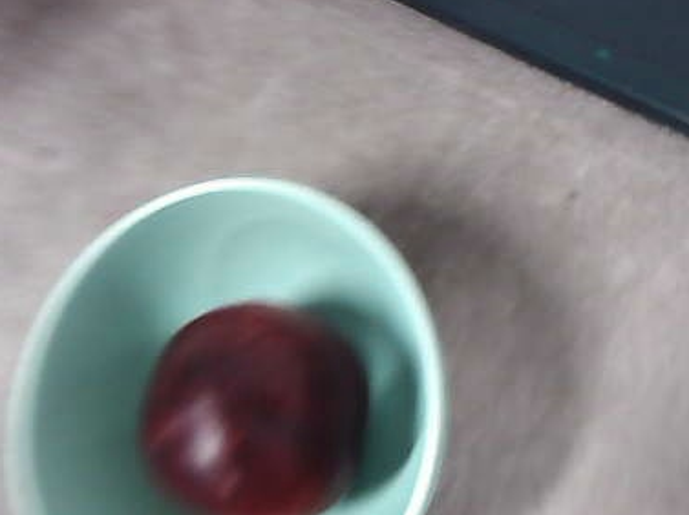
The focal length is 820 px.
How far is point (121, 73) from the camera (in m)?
0.304
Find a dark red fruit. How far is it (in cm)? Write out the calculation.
Position in the image: (256, 406)
Endpoints: (149, 393), (360, 435)
Apparent size = sqrt((360 - 149)^2 + (435 - 393)^2) = 215 px
True size: about 5.6 cm
Depth = focal length * true size / apparent size = 820 * 5.6 / 215 = 21.4 cm
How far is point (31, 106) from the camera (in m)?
0.318
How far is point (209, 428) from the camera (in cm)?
19.9
